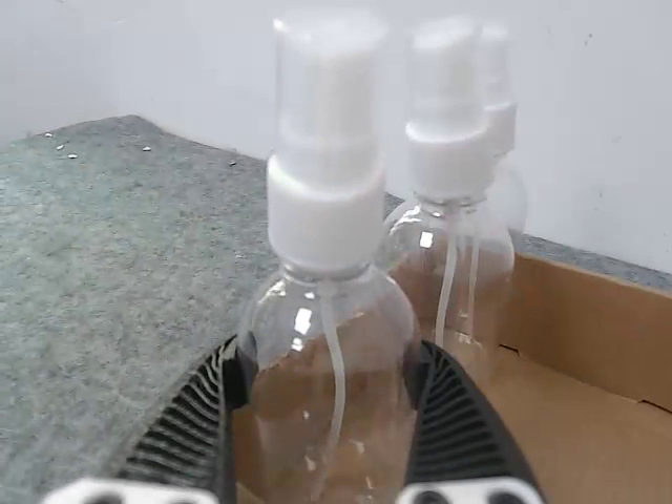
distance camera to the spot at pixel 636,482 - 7 inches.
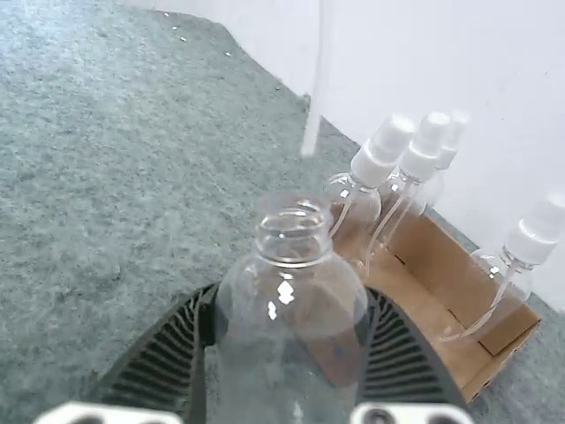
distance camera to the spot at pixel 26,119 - 13 inches.
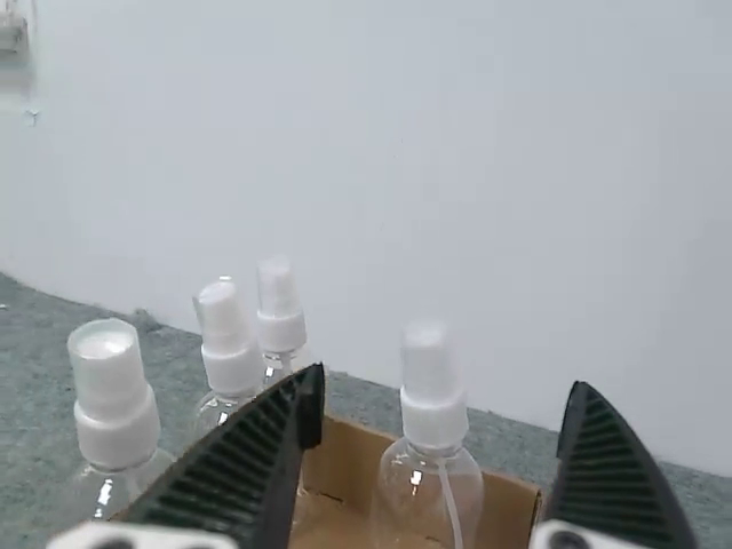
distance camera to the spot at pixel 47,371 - 16 inches.
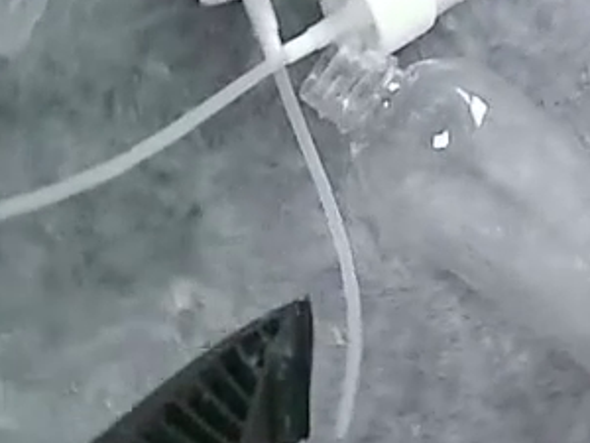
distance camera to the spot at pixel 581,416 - 9 inches.
